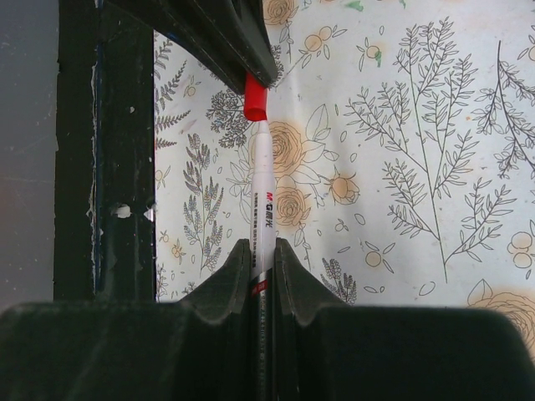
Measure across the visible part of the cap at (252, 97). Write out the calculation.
Actual span ≈ 1.0 cm
Opposite edges: (244, 97), (266, 97)
Span in pixels = 266 - 244 = 22 px
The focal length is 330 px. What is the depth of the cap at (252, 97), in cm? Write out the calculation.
Distance = focal length · actual span / span in pixels = 330 · 1.0 / 22 = 15.0 cm
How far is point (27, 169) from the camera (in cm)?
33.8
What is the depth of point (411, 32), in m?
0.202
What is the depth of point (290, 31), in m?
0.234
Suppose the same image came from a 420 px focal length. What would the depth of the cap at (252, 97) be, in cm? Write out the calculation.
Distance = focal length · actual span / span in pixels = 420 · 1.0 / 22 = 19.1 cm
